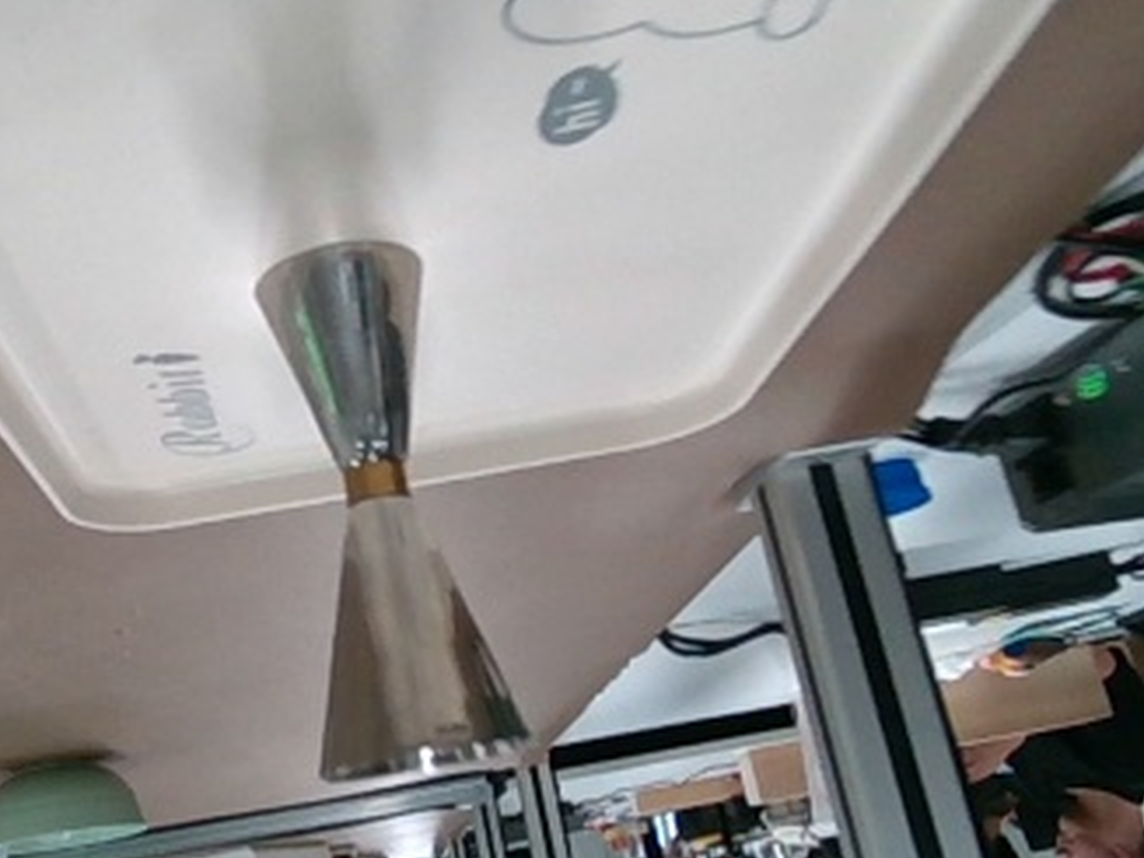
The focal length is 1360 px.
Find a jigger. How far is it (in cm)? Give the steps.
Pixel: (418, 695)
Opposite edges: (354, 245), (427, 768)
Size in the image = √((427 − 354)² + (768 − 245)²) = 528 px
Actual size ≈ 11.8 cm
Depth = focal length × actual size / size in the image = 1360 × 11.8 / 528 = 30.4 cm
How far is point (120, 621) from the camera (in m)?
0.633
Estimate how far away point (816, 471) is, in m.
0.548
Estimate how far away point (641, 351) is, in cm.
41.1
